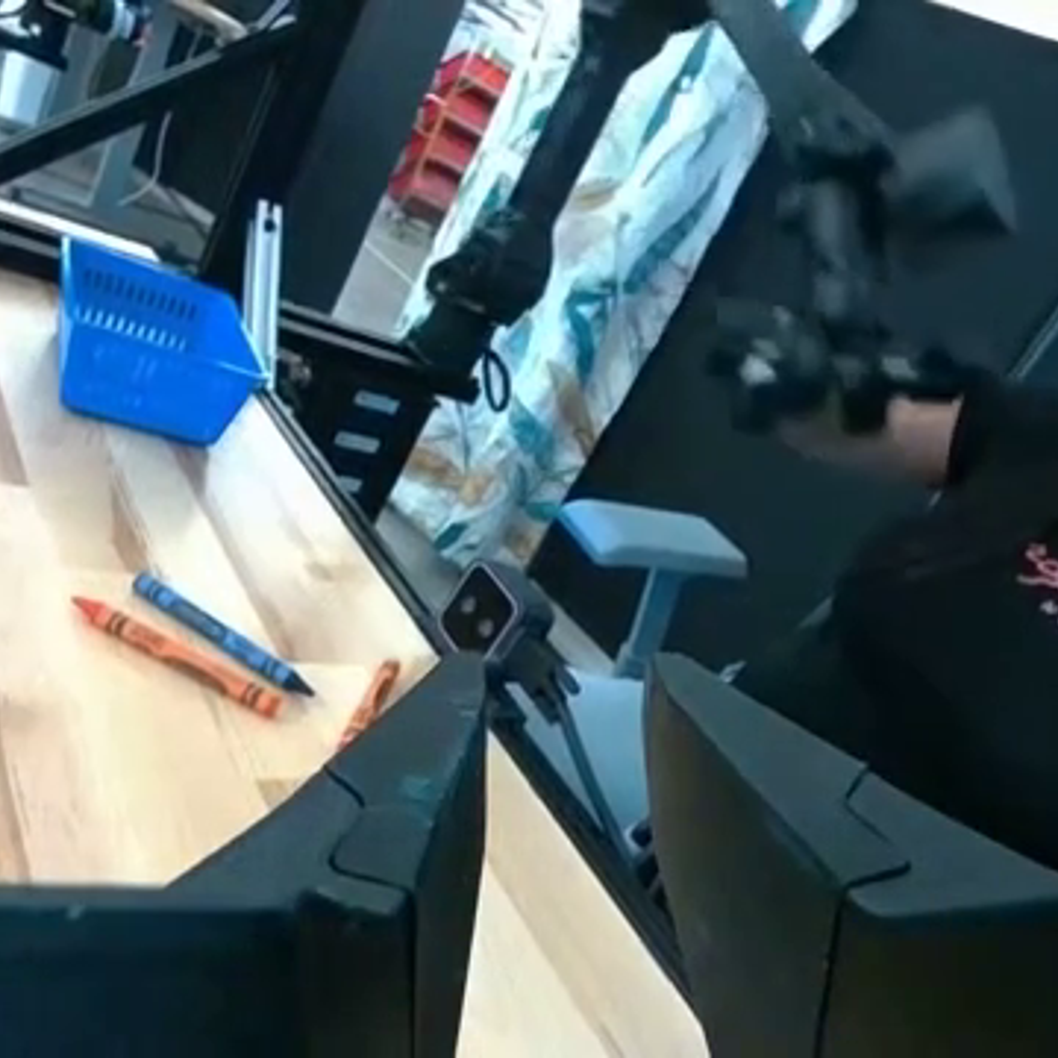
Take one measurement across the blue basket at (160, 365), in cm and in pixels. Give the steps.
Physical size ~ 11.2 cm
Edge pixels: (60, 320), (266, 379)
Size in pixels = sqrt((266 - 60)**2 + (379 - 320)**2) = 214 px
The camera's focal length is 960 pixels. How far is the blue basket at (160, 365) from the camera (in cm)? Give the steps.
Depth = focal length * physical size / size in pixels = 960 * 11.2 / 214 = 50.2 cm
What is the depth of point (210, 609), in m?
0.434
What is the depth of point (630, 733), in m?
0.488
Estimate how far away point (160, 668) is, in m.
0.382
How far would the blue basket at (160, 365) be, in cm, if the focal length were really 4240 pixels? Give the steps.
Depth = focal length * physical size / size in pixels = 4240 * 11.2 / 214 = 221.9 cm
